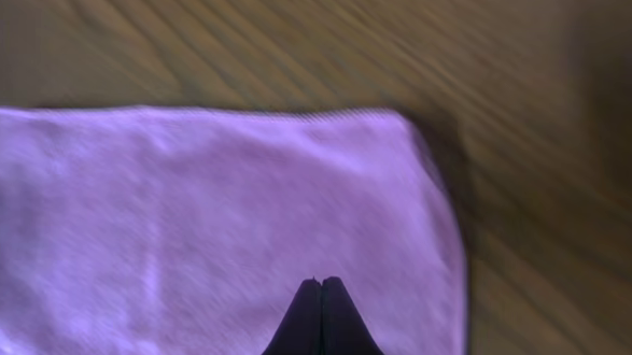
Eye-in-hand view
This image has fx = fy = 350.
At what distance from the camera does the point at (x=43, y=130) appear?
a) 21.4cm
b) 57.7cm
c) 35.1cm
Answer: a)
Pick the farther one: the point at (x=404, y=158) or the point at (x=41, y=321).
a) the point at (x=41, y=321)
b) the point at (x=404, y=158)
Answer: a)
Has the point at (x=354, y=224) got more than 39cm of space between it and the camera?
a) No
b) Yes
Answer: a)
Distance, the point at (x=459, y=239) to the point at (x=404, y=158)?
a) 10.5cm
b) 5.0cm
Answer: b)
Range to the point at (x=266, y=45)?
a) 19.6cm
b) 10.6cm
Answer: a)
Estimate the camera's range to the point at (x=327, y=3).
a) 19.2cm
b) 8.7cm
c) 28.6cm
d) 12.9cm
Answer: a)
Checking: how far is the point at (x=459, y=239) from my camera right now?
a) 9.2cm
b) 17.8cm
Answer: b)
